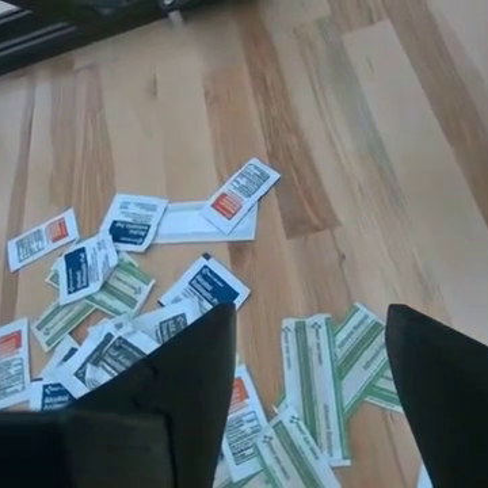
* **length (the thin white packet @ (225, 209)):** 6.1 cm
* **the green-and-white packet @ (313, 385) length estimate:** 7.7 cm
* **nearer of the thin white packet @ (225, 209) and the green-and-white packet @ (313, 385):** The green-and-white packet
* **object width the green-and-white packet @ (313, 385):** 3.3 cm
